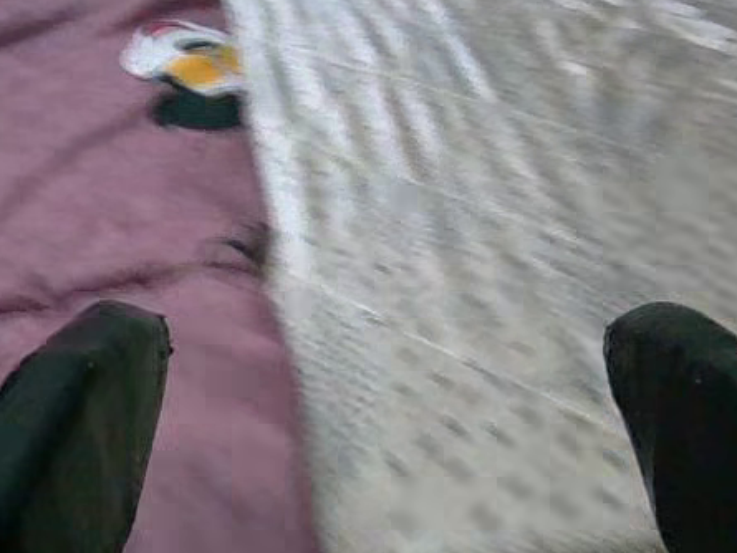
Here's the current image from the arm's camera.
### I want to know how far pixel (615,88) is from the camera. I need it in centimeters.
46.4

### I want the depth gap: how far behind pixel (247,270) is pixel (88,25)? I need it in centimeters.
17.0

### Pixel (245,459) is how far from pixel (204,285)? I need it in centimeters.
8.9

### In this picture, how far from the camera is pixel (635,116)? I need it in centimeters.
43.6

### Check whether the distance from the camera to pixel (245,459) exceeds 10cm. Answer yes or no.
Yes

